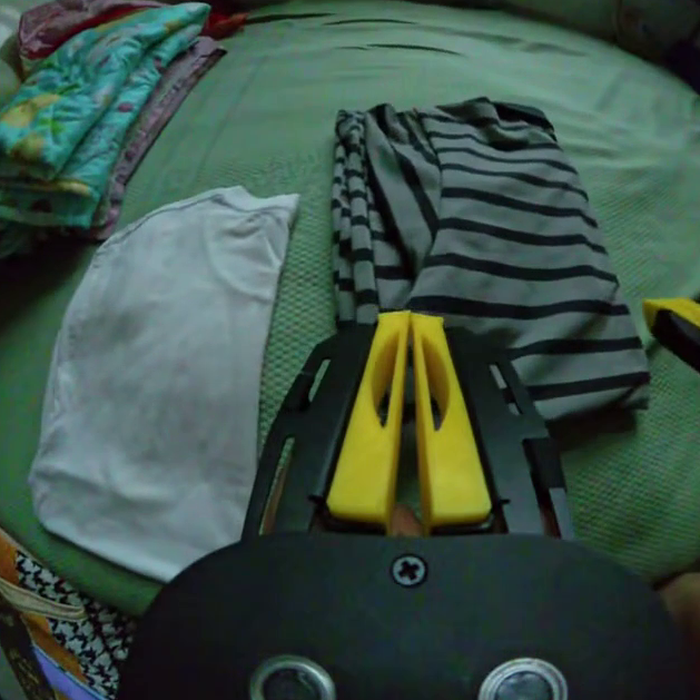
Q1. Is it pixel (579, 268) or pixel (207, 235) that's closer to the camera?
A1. pixel (579, 268)

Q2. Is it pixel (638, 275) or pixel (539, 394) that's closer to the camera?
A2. pixel (539, 394)

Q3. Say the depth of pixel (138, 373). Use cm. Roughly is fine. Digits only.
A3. 26

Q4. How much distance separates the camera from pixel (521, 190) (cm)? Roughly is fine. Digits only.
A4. 24

